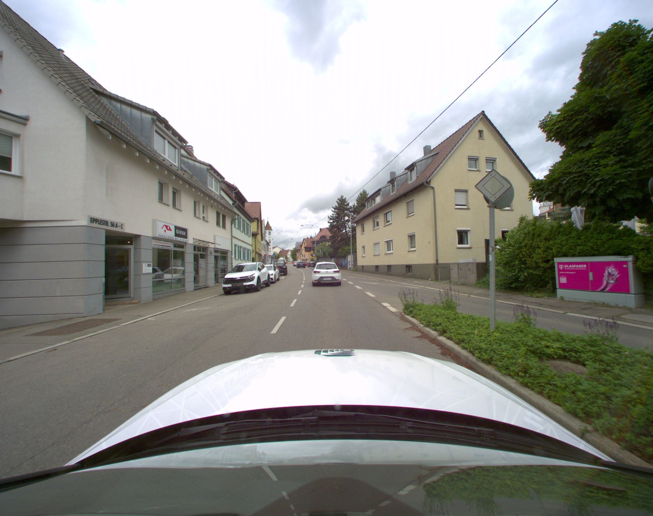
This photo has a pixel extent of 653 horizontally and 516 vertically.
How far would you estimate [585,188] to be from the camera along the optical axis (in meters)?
8.13

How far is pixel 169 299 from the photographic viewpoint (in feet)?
38.1

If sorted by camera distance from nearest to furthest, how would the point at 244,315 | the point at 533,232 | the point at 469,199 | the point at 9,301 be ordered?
the point at 244,315 < the point at 9,301 < the point at 533,232 < the point at 469,199

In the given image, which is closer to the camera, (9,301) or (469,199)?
(9,301)

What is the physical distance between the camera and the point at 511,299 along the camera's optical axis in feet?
31.0

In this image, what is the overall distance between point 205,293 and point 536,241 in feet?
53.1

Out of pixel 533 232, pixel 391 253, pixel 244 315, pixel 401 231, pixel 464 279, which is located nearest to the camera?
pixel 244 315

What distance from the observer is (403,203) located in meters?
21.3

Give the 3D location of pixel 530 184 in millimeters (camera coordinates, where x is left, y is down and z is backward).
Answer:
(-8372, -3001, -10274)

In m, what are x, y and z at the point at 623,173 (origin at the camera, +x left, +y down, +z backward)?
(-8.61, -2.41, -7.20)

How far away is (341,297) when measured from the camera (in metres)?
9.83

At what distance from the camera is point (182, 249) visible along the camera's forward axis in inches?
536

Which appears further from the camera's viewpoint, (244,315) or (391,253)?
(391,253)

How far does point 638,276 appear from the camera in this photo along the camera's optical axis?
7.29m

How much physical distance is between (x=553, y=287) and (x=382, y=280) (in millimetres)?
10790

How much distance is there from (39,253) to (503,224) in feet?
81.7

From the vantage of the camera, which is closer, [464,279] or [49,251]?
[49,251]

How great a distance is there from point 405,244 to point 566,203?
474 inches

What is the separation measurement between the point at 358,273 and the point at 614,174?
908 inches

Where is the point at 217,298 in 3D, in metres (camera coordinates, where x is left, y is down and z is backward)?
(5.39, 1.97, -11.59)

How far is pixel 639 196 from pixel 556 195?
2283 millimetres

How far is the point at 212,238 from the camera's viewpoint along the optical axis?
1771 cm

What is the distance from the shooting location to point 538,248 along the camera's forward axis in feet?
32.3
